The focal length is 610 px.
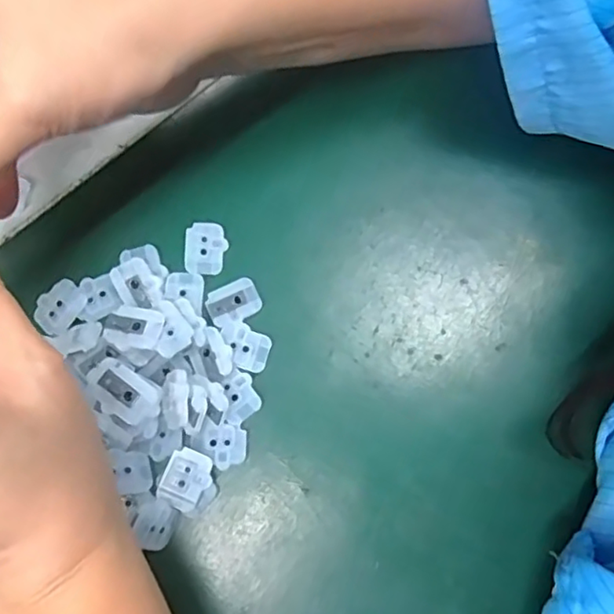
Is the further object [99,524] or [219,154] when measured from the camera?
[219,154]

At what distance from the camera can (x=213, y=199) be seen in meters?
0.263

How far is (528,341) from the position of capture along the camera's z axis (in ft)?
0.825

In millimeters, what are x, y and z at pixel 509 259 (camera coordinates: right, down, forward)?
(86, -20, 260)

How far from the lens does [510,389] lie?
0.247m

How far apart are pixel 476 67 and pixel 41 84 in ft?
0.588

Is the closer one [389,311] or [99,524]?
[99,524]

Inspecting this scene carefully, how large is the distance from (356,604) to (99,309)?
0.495 feet

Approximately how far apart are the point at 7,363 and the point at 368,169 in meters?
0.164

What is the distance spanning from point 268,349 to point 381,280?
0.056 m

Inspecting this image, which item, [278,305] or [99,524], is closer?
[99,524]

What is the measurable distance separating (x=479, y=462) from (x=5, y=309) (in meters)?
0.179

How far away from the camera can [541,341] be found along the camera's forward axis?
9.87 inches

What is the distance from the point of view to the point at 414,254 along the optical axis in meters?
0.259

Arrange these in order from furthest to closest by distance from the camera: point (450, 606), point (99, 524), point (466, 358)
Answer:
1. point (466, 358)
2. point (450, 606)
3. point (99, 524)

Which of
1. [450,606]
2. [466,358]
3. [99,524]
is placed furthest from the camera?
[466,358]

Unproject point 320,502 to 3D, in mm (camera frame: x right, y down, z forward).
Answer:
(5, 76, 235)

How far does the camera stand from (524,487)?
23.8cm

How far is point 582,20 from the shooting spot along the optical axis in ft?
0.693

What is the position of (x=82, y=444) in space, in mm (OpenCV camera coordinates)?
(-68, 41, 183)

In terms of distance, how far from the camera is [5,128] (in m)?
0.163

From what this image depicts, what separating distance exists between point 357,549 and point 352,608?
0.068 ft

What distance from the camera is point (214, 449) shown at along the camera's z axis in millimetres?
233
